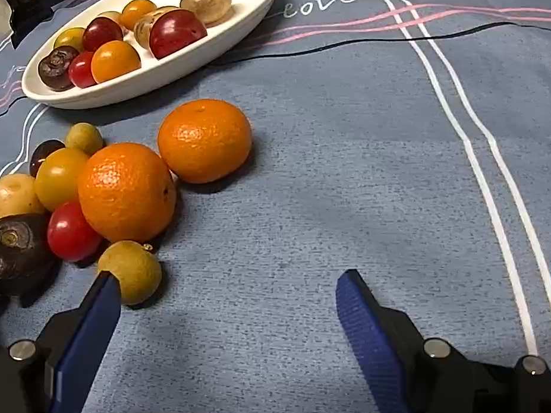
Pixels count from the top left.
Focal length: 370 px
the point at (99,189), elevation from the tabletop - 3.5 centimeters
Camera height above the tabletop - 12.6 centimeters
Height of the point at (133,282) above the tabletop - 1.6 centimeters
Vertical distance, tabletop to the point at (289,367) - 0.0 centimeters
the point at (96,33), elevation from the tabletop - 3.2 centimeters
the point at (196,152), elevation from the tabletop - 2.4 centimeters
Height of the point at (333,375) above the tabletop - 0.0 centimeters
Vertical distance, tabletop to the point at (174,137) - 2.9 centimeters
